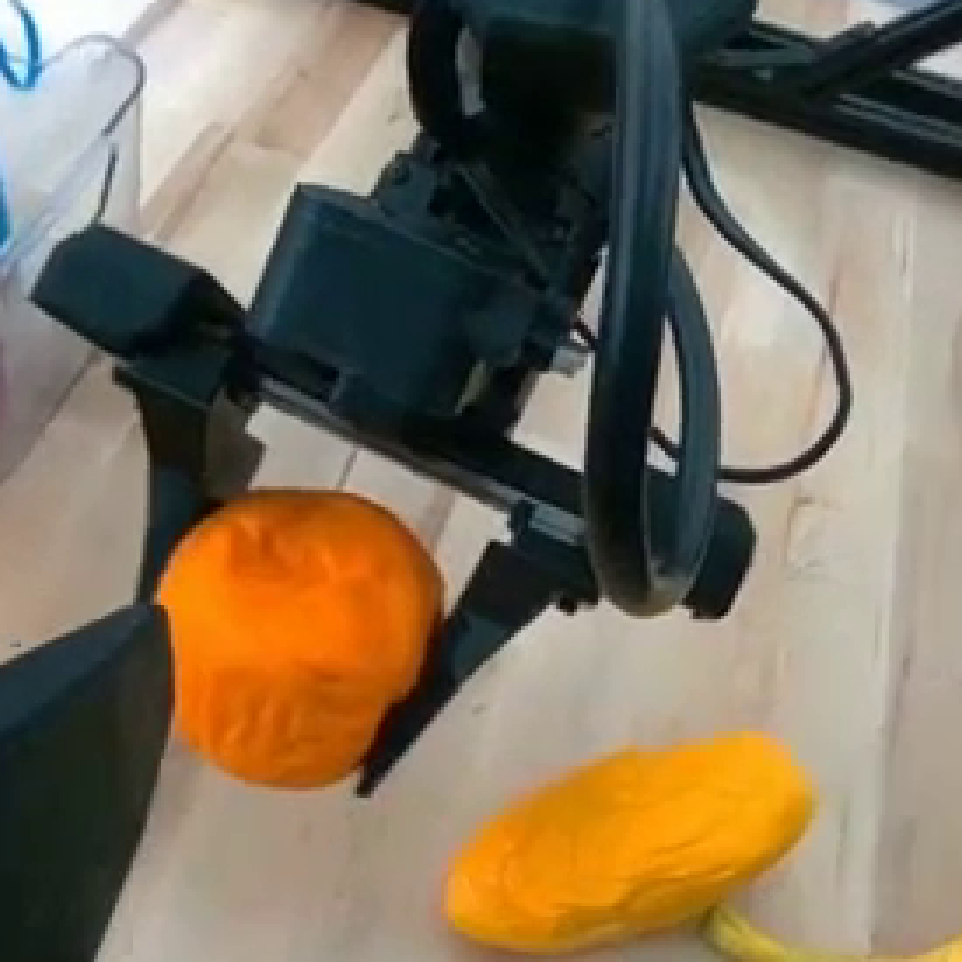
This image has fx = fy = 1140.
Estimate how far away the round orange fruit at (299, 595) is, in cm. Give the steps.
Physical size ≈ 7.3 cm
Edge pixels: (299, 491), (299, 788)
Size in the image = 788 − 491 = 297 px
Depth = focal length × physical size ÷ size in the image = 1140 × 7.3 ÷ 297 = 28.0 cm
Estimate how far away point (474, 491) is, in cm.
29.2
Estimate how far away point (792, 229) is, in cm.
59.2
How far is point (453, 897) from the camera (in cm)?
33.5
